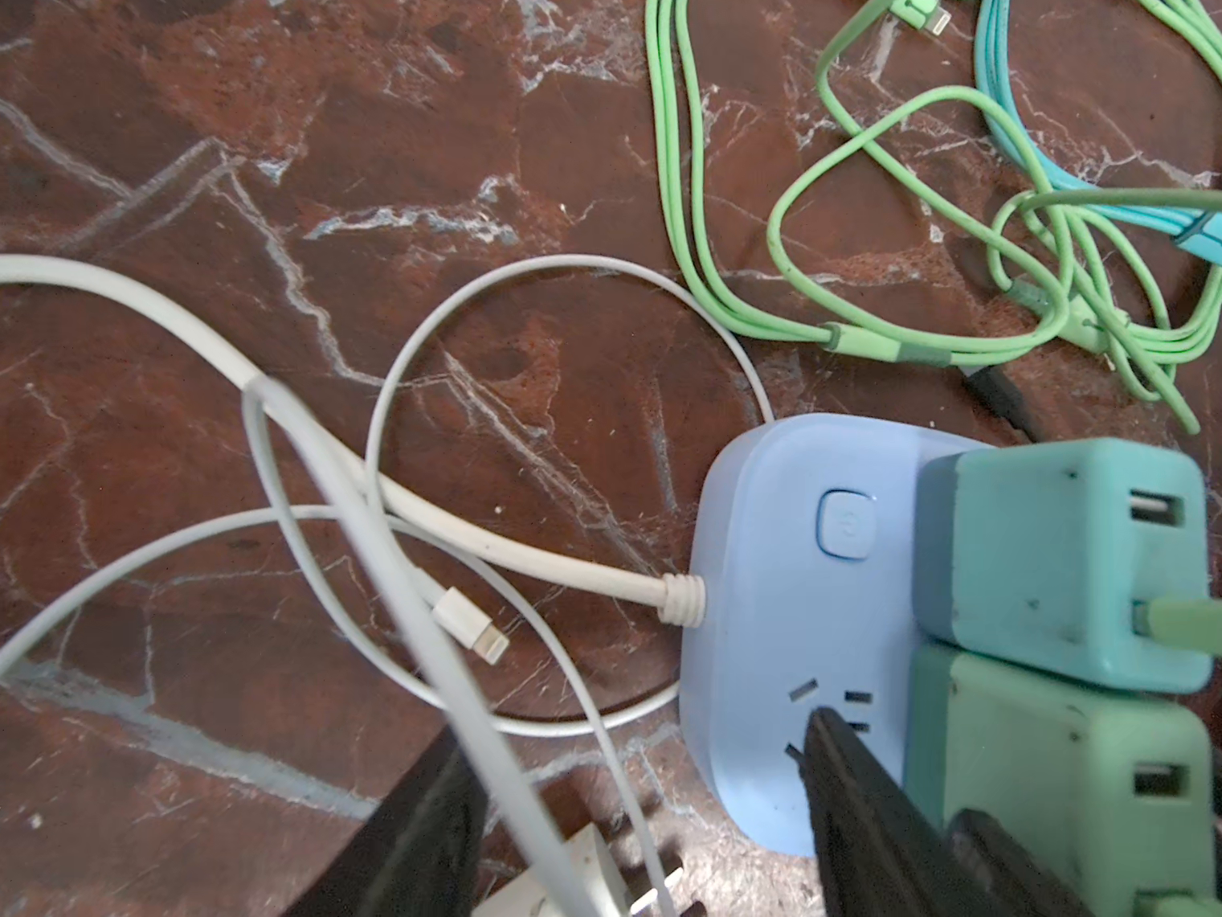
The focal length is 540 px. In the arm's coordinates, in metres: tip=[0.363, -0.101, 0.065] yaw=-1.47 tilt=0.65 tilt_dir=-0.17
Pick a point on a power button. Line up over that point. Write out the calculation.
Power button: pixel (847, 513)
Where the gripper would land: (602, 664)
Offset right in the image: about 0.056 m
Offset up in the image: about 0.038 m
Image right, in the arm's axes = (cos(yaw), sin(yaw)) = (cos(-1.47), sin(-1.47)) = (0.101, -0.995)
Image up, in the arm's axes = (-sin(yaw), cos(yaw)) = (0.995, 0.101)
Move = offset right * image right + offset up * image up = 0.056 * (0.101, -0.995) + 0.038 * (0.995, 0.101) = (0.043, -0.052) m
Goal = tip + move = (0.363, -0.101) + (0.043, -0.052) = (0.406, -0.153) m
Length of the move = sqrt(0.043^2 + (-0.052)^2) = 0.067 m
Lined up to begin with (within 0.02 m)? 0.067 >= 0.02, so no
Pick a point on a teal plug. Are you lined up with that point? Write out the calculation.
Teal plug: pixel (1061, 533)
Where the gripper would land: (602, 664)
Offset right in the image: about 0.075 m
Offset up in the image: about 0.034 m
Image right, in the arm's axes = (cos(yaw), sin(yaw)) = (cos(-1.47), sin(-1.47)) = (0.101, -0.995)
Image up, in the arm's axes = (-sin(yaw), cos(yaw)) = (0.995, 0.101)
Move = offset right * image right + offset up * image up = 0.075 * (0.101, -0.995) + 0.034 * (0.995, 0.101) = (0.041, -0.071) m
Goal = tip + move = (0.363, -0.101) + (0.041, -0.071) = (0.404, -0.172) m
Length of the move = sqrt(0.041^2 + (-0.071)^2) = 0.082 m
Lined up (within 0.02 m)? 0.082 >= 0.02, so no
